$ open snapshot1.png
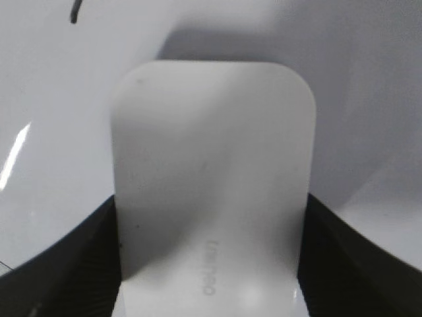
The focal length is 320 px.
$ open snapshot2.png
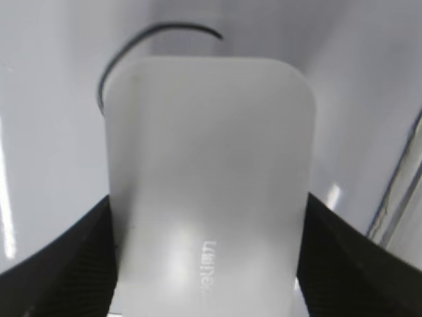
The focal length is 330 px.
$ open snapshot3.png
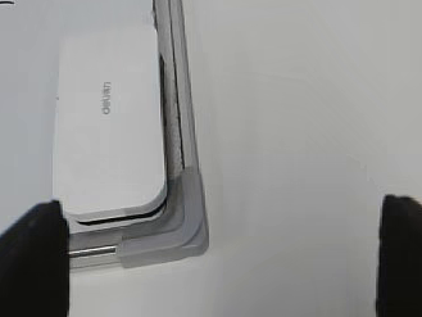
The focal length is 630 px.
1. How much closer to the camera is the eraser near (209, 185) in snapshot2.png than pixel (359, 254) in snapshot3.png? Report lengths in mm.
234 millimetres
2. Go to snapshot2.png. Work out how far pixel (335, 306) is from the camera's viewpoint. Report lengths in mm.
approx. 83 millimetres
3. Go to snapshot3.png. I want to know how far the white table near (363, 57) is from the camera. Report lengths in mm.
approx. 400 millimetres
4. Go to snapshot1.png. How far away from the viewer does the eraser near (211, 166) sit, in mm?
approx. 97 millimetres
